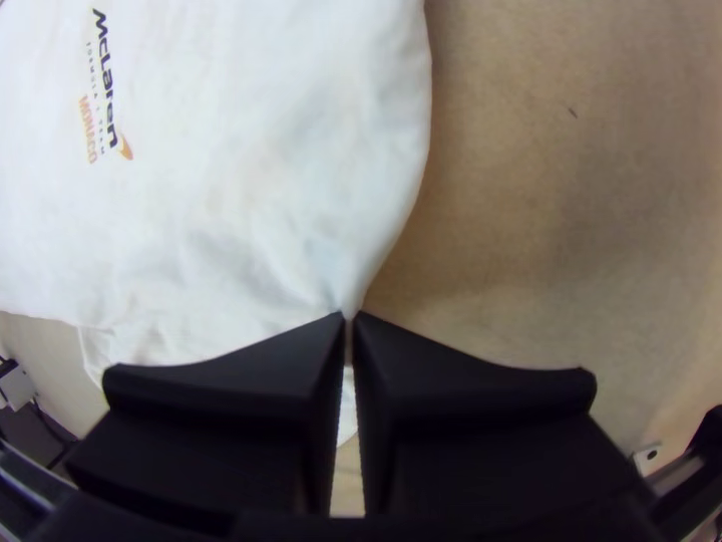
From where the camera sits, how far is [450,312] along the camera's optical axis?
12.0cm

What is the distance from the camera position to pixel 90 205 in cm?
13.6

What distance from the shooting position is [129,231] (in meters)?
0.134

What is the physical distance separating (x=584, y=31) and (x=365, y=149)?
83 millimetres

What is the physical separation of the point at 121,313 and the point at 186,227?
0.081 metres

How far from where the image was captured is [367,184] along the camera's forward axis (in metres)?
0.100

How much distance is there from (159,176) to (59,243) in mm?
111

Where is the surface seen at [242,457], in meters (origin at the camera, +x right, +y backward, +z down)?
(-0.014, -0.036, 0.023)

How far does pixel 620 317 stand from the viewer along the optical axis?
0.352ft

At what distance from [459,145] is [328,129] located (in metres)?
0.040

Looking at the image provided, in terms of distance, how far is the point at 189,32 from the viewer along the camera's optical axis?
9.5 centimetres

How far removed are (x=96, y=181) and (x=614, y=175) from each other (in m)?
0.220

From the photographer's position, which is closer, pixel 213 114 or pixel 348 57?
pixel 348 57

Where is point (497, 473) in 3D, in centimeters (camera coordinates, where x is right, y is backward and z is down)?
(1.6, -3.4, 2.5)

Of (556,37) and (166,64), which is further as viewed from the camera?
(166,64)

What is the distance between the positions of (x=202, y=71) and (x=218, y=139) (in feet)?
0.091

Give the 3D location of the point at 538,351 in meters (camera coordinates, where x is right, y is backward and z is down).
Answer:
(0.069, -0.120, 0.033)

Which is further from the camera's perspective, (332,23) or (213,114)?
(213,114)

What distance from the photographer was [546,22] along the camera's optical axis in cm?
7.4

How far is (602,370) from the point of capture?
0.118 m

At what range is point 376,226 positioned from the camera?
0.104 meters
